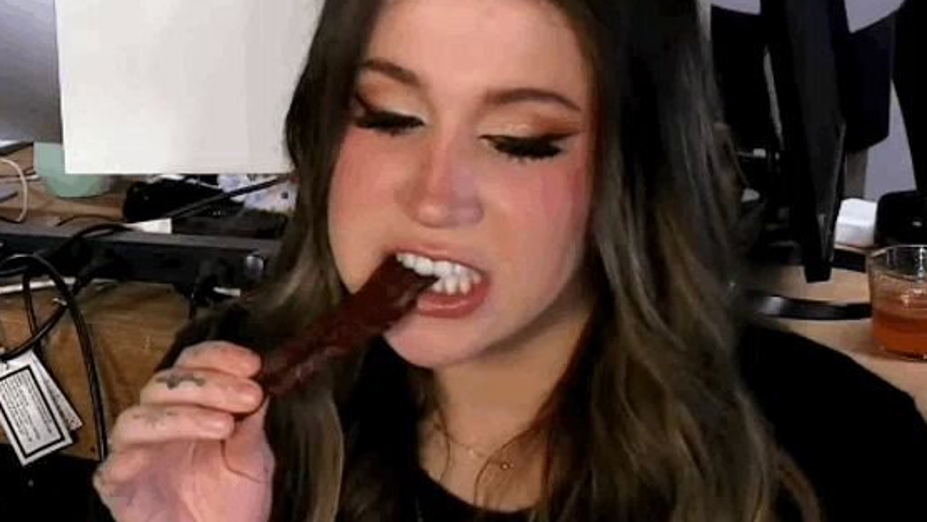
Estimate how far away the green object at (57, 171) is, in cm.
141.0
